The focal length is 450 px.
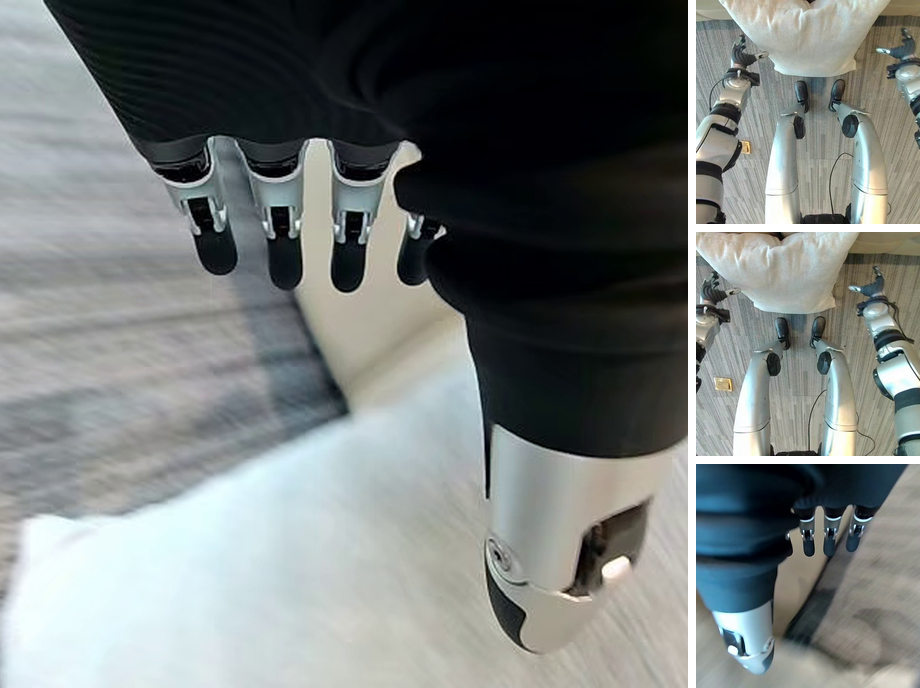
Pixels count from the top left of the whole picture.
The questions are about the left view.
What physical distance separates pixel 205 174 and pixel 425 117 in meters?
0.094

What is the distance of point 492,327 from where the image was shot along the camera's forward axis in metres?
0.061

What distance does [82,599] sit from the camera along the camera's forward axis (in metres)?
0.209

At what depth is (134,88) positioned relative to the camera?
0.251 ft

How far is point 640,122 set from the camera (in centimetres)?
4.5

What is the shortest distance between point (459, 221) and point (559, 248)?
0.039 ft

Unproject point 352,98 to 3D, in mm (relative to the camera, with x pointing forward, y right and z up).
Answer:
(62, 1, 33)

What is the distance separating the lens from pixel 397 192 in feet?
0.214

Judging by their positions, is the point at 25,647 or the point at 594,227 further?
the point at 25,647

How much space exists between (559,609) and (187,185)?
0.136 m

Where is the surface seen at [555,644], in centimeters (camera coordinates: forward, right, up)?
(8.8, 4.2, -5.9)

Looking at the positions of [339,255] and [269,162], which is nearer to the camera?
[269,162]

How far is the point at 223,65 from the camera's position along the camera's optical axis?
2.71 inches

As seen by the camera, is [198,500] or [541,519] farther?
[198,500]

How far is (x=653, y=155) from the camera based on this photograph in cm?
4.5

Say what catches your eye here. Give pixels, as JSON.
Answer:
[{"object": "cushion", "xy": [275, 574]}]

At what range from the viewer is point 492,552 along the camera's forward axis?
8.6cm
